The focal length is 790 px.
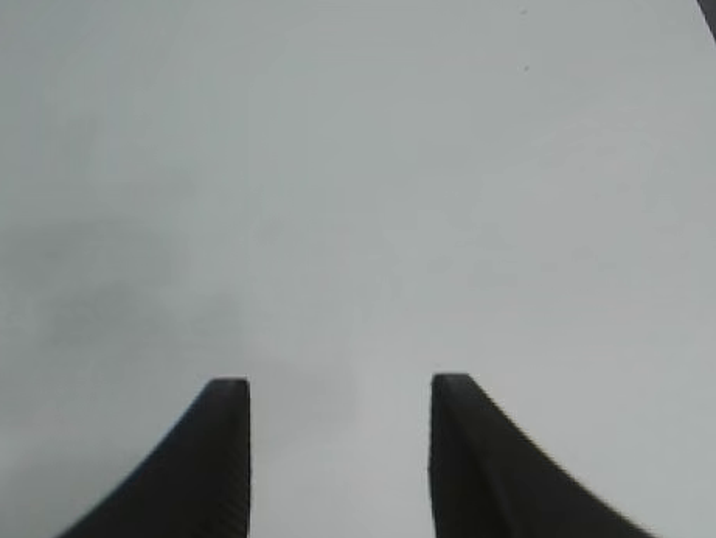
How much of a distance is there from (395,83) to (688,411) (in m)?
0.231

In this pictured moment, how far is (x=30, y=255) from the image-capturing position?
0.386m

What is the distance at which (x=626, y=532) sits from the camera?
0.261 feet

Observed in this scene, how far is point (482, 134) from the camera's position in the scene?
0.423m

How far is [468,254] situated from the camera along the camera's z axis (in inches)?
14.82

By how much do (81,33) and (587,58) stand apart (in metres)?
0.308

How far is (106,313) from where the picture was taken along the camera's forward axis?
1.192 ft

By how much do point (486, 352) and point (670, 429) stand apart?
75 mm

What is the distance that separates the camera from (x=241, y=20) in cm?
49.3

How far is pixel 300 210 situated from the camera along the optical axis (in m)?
0.396

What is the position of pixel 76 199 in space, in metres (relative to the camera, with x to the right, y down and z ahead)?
(-0.145, -0.036, 0.406)

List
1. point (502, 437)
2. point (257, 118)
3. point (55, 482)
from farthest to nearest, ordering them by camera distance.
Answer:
point (257, 118), point (55, 482), point (502, 437)

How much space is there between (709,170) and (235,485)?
14.19 inches

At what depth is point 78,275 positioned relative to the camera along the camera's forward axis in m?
0.377

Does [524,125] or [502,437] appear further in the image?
[524,125]

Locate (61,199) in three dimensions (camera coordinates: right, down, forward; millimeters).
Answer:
(-154, -36, 407)

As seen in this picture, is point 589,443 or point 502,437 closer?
point 502,437

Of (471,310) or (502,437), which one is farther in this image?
(471,310)

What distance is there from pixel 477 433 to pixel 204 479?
0.110 feet

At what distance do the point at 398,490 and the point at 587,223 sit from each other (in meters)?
0.160

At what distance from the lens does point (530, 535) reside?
3.08 inches

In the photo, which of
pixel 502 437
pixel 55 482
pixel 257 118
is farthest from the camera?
pixel 257 118

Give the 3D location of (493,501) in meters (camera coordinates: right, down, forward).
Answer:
(0.014, 0.025, 0.087)
